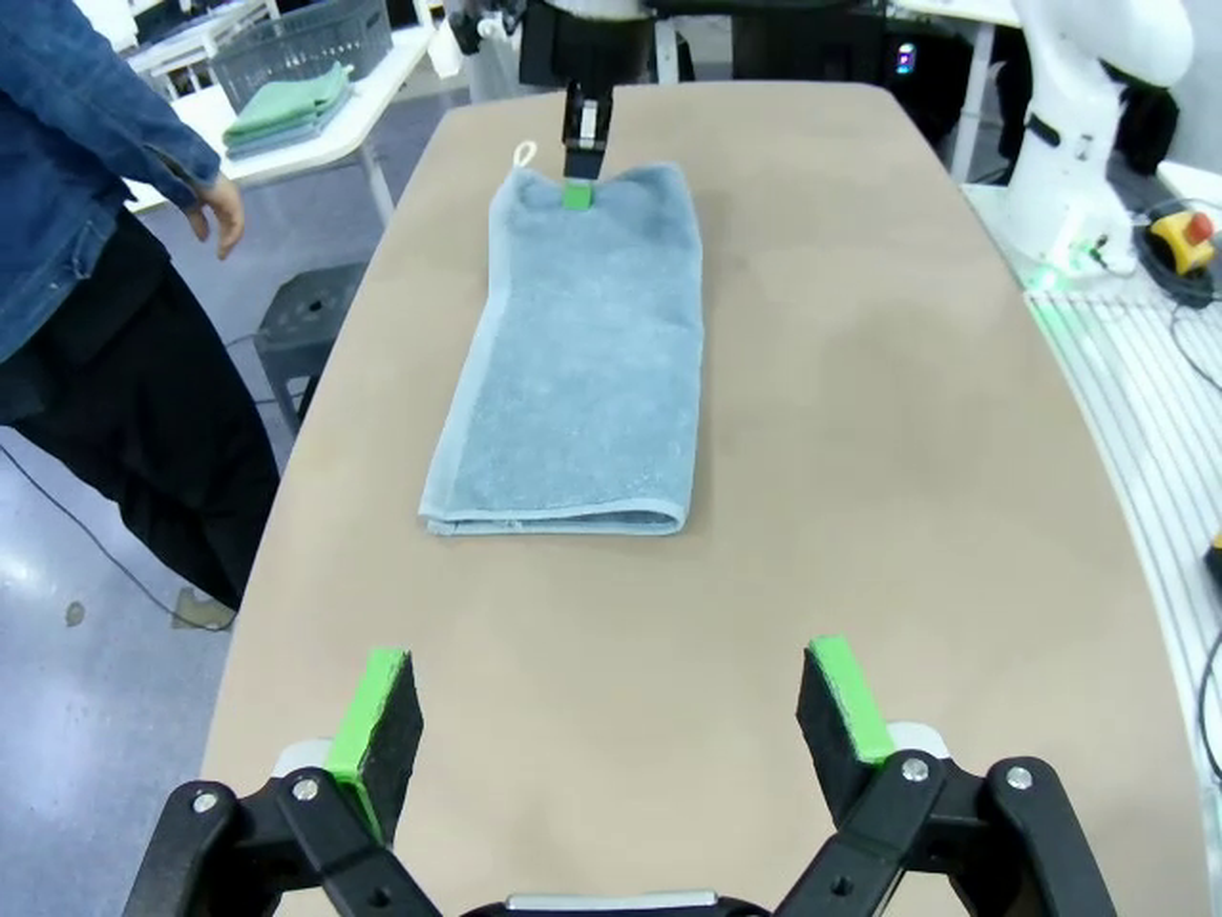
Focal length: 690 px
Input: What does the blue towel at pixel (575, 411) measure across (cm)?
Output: 17.7
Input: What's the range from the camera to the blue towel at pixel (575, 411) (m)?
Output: 0.482
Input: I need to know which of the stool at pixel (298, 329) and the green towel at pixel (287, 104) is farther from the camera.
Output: stool
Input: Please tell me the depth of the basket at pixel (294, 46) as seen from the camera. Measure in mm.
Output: 958
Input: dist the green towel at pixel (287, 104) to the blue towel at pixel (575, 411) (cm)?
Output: 79.5
